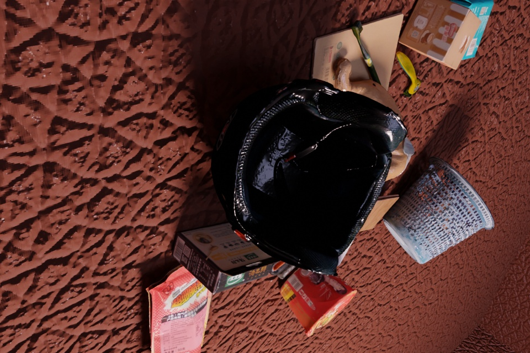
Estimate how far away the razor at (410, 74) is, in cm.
94.2
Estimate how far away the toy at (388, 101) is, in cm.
85.2
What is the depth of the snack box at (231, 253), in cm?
75.6
